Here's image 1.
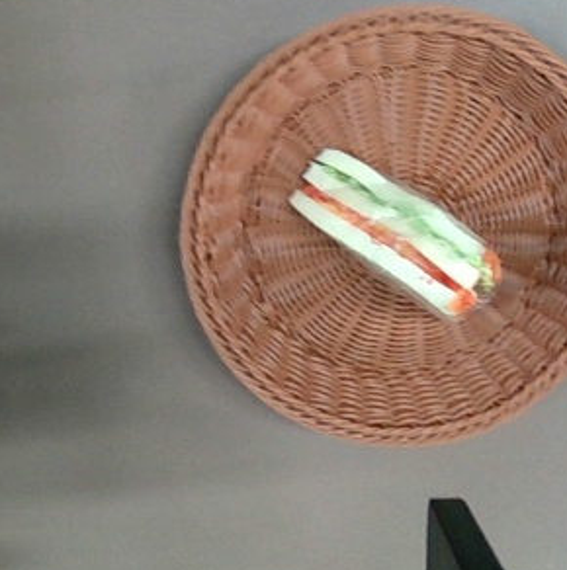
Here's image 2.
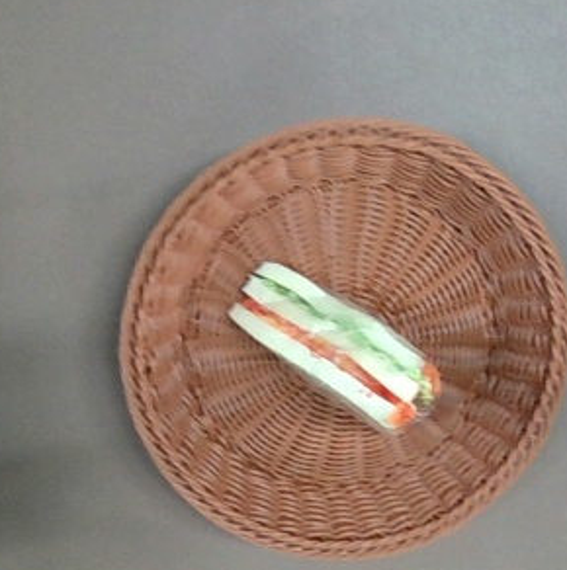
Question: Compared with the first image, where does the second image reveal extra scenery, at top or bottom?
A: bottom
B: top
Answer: B

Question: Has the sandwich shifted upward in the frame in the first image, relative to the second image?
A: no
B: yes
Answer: B

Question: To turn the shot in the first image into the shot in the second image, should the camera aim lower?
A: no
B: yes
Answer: A

